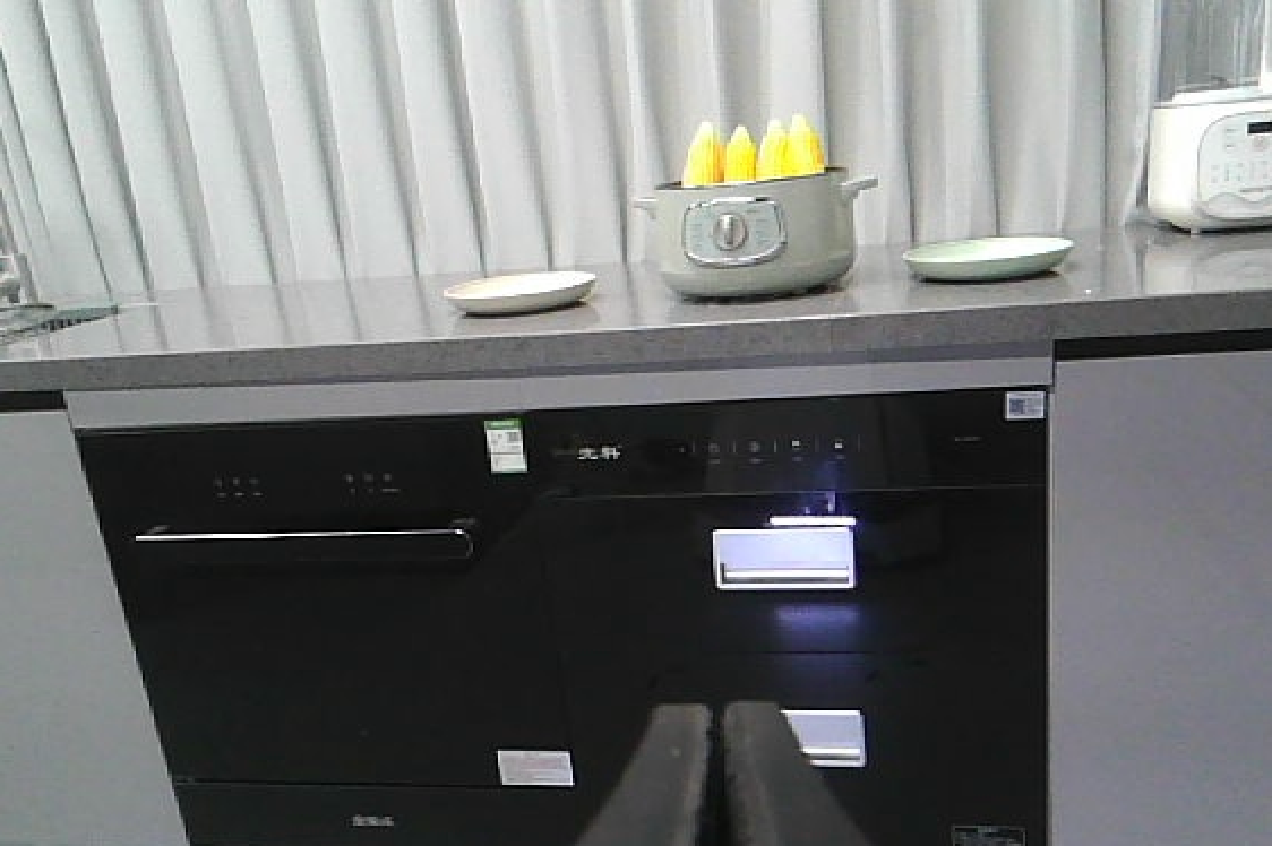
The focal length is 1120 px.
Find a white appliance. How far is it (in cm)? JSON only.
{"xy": [1234, 152], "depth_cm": 143.4}
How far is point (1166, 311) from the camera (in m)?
1.113
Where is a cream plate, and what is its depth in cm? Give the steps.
Location: (521, 290)
Edges: (447, 300), (594, 287)
Span in pixels = √((594 - 447)² + (300 - 287)²) = 148 px
Physical span ≈ 18.0 cm
Depth = focal length × physical span / span in pixels = 1120 × 18.0 / 148 = 136.2 cm
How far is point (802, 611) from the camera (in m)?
1.314
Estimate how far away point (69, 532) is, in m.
1.452
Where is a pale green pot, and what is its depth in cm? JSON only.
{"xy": [748, 238], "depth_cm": 126.1}
